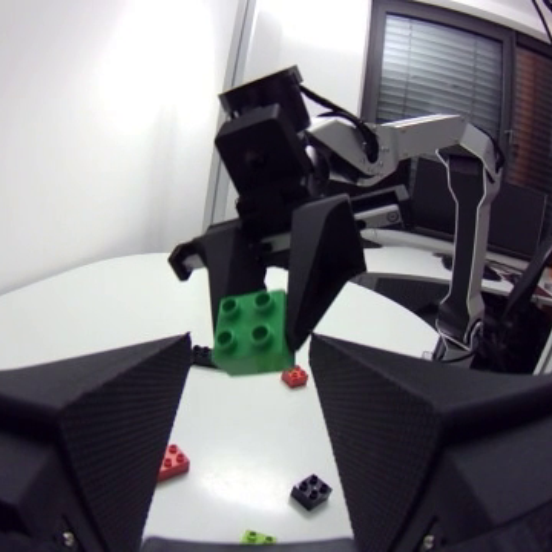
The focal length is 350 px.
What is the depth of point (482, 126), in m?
2.348
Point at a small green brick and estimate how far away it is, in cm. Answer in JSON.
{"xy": [252, 351], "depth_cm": 13.7}
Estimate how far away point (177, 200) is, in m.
1.353
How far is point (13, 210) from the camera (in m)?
0.665
